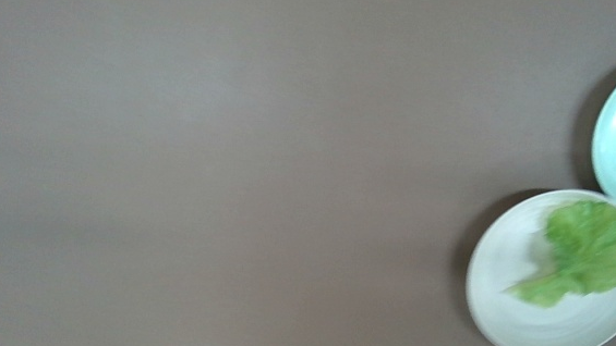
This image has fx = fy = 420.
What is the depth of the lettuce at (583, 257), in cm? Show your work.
True size ≈ 12.9 cm
Opposite edges: (562, 297), (611, 206)
Size in the image = √((611 − 562)² + (297 − 206)²) = 103 px
Distance = focal length × true size ÷ size in the image = 420 × 12.9 ÷ 103 = 52.6 cm
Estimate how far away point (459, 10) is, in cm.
48.1
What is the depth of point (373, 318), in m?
0.57
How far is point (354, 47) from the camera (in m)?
0.49
